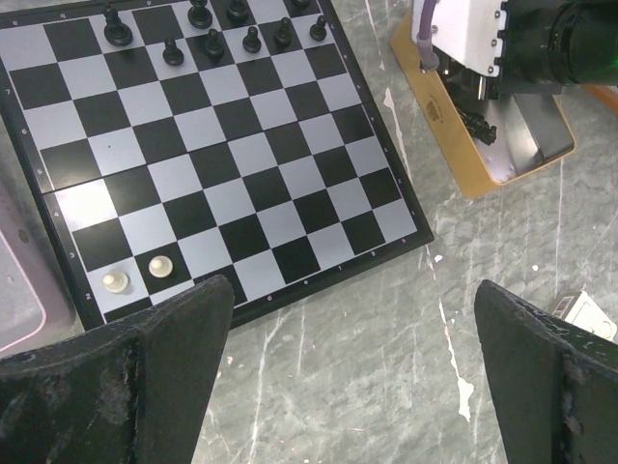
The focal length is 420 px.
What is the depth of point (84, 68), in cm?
31.9
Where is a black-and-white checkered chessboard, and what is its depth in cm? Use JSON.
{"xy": [214, 163], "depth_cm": 33.6}
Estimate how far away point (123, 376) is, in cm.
8.3
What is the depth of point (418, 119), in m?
0.423
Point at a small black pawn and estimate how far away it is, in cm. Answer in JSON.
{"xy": [251, 43], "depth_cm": 35.7}
